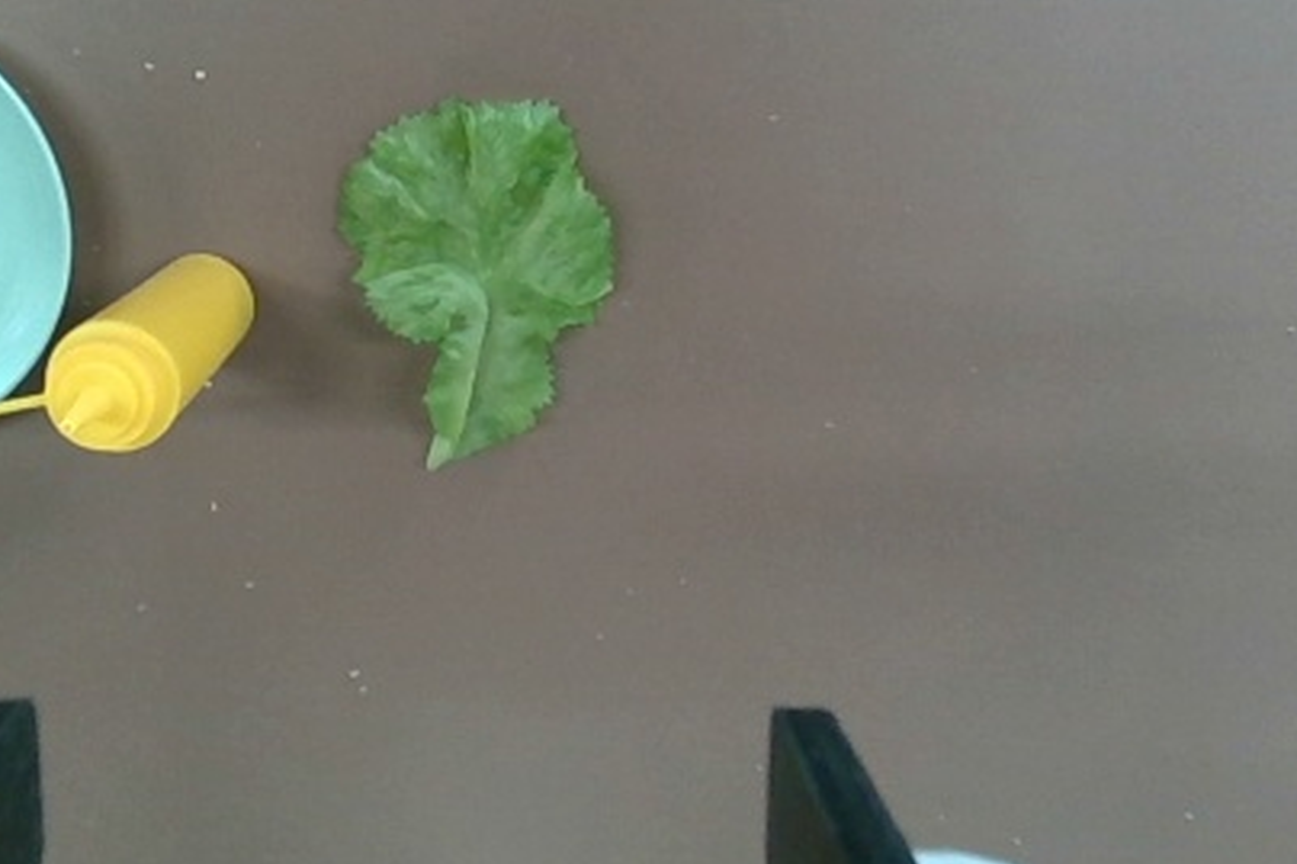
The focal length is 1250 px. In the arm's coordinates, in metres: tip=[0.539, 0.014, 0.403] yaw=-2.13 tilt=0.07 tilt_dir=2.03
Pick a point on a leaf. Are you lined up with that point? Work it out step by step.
Leaf: at (473, 223)
Where the gripper would land: (497, 267)
Gap right in the picture ~ -0.011 m
Gap up in the picture ~ 0.019 m
Picture right, in the arm's axes = (cos(yaw), sin(yaw)) = (cos(-2.13), sin(-2.13)) = (-0.531, -0.848)
Picture up, in the arm's axes = (-sin(yaw), cos(yaw)) = (0.848, -0.531)
Move = gap right * picture right + gap up * picture up = -0.011 * (-0.531, -0.848) + 0.019 * (0.848, -0.531) = (0.022, -0.001) m
Target = tip + move = (0.539, 0.014) + (0.022, -0.001) = (0.561, 0.013) m
Length of the move = sqrt(0.022**2 + (-0.001)**2) = 0.022 m
Lined up (within 0.02 m)? 0.022 >= 0.02, so no
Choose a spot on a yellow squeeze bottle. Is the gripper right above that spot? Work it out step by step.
Yellow squeeze bottle: at (123, 374)
Where the gripper would land: (497, 267)
Gap right in the picture ~ -0.124 m
Gap up in the picture ~ -0.014 m
Picture right, in the arm's axes = (cos(yaw), sin(yaw)) = (cos(-2.13), sin(-2.13)) = (-0.531, -0.848)
Picture up, in the arm's axes = (-sin(yaw), cos(yaw)) = (0.848, -0.531)
Move = gap right * picture right + gap up * picture up = -0.124 * (-0.531, -0.848) + (-0.014) * (0.848, -0.531) = (0.054, 0.113) m
Target = tip + move = (0.539, 0.014) + (0.054, 0.113) = (0.593, 0.127) m
Length of the move = sqrt(0.054**2 + 0.113**2) = 0.125 m
Lined up (within 0.02 m)? 0.125 >= 0.02, so no
